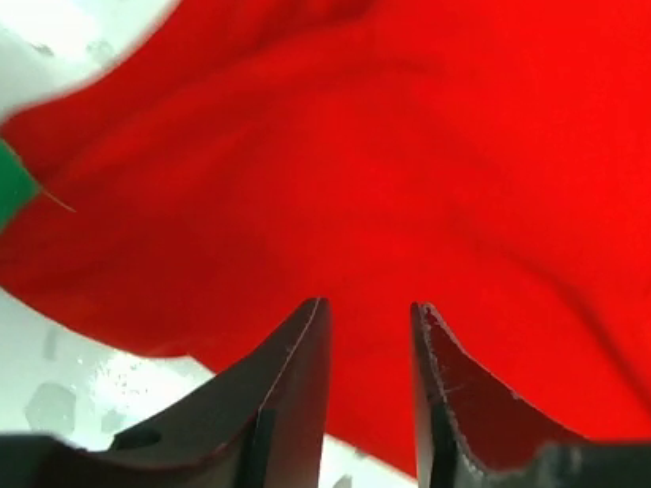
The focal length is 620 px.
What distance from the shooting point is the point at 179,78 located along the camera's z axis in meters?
0.206

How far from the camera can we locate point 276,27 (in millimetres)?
209

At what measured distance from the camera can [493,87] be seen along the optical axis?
0.242 meters

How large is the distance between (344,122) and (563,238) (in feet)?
0.380

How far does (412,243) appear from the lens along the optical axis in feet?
0.786

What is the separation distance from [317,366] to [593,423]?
220mm

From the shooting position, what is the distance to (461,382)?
0.306ft

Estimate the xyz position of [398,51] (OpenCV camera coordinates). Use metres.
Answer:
(0.027, -0.071, 0.224)

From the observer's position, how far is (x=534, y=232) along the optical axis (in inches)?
10.22

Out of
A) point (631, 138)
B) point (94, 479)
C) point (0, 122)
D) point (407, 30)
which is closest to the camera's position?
point (94, 479)

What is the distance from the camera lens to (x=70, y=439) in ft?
0.717

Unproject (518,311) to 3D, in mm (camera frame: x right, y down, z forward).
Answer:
(85, 29, 264)

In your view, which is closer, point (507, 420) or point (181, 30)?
point (507, 420)

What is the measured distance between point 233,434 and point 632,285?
0.263 metres

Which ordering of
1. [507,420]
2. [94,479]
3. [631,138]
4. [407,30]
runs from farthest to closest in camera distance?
[631,138] → [407,30] → [507,420] → [94,479]

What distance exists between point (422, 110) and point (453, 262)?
0.206 feet

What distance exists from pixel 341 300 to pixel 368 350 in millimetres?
25

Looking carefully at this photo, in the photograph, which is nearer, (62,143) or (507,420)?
(507,420)

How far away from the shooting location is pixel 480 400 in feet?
0.282

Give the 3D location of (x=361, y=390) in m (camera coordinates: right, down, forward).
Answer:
(0.015, 0.057, 0.246)

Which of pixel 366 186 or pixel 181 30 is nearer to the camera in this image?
pixel 181 30

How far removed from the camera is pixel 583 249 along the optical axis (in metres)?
0.270

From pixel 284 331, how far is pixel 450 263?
0.454ft
